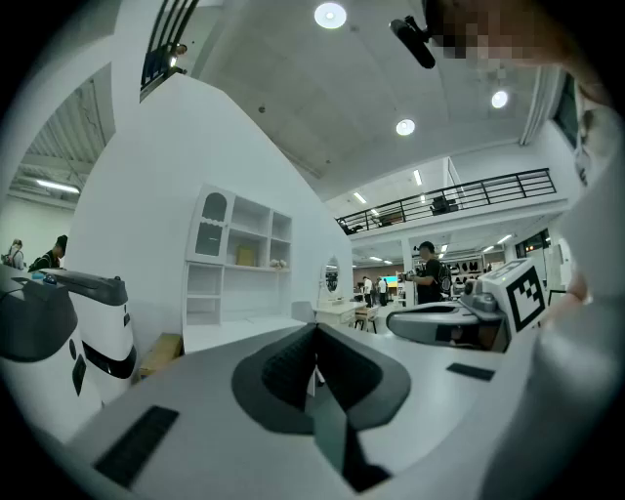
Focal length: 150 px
From the lens, point <325, 258> is about 235cm away.
The vector from point <431, 231> to point <323, 196> has a length of 436cm.
Taking depth into account, point <182, 181> and point <368, 152> are 548cm apart.
The camera sees point <323, 196> at a depth of 619cm.
Measured from the camera, the farther of point <368, 152> and point <182, 181> is point <368, 152>.
The image puts point <208, 134> at a depth of 117cm.
Looking at point <431, 231> and point <258, 288>, what sits nearer the lens is point <258, 288>.
